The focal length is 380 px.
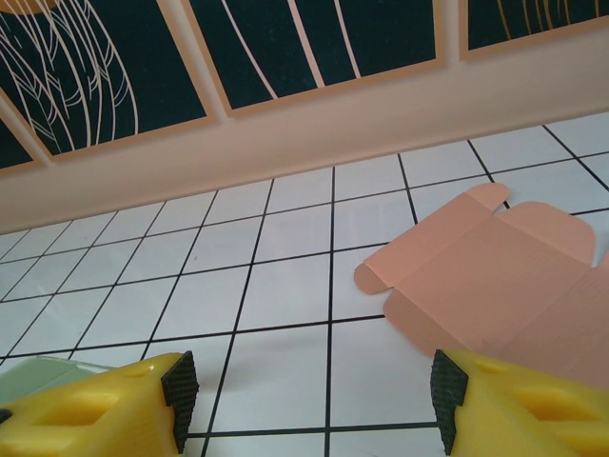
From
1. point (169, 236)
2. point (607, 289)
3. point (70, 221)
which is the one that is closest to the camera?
point (607, 289)

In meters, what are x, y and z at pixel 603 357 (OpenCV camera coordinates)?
(0.213, 0.089, 0.264)

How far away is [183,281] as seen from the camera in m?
0.47

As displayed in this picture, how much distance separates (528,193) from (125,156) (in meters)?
0.62

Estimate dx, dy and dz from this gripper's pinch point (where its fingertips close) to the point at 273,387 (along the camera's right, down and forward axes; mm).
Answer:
(-28, 99, 229)

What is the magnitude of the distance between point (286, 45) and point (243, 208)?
239 millimetres

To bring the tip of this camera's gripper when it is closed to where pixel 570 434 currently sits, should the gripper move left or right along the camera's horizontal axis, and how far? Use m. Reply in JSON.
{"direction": "right", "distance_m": 0.038}

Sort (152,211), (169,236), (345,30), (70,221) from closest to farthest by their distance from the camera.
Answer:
1. (345,30)
2. (169,236)
3. (152,211)
4. (70,221)

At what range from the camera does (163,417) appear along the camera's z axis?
0.07m

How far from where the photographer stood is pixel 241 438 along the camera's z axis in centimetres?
29.5

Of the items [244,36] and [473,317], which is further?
[244,36]

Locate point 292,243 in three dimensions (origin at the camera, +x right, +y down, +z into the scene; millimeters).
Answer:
(-14, 13, 469)

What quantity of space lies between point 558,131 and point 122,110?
64.5 cm

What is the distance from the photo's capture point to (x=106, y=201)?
28.19 inches

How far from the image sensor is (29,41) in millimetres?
546

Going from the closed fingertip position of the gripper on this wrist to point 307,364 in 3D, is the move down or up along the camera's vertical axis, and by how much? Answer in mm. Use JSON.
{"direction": "down", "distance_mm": 82}

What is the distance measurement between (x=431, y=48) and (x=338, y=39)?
0.419 feet

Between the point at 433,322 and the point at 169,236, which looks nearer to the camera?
the point at 433,322

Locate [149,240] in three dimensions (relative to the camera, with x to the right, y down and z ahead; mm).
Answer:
(-233, 12, 567)

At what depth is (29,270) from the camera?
1.959 ft

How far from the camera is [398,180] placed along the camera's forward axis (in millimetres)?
513

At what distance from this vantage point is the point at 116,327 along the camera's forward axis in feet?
1.43

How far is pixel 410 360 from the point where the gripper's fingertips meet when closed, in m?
0.24

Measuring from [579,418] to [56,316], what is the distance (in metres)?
0.56

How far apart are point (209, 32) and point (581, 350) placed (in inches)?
21.79

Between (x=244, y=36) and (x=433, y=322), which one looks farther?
(x=244, y=36)

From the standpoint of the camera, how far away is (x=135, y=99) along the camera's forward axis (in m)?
0.59
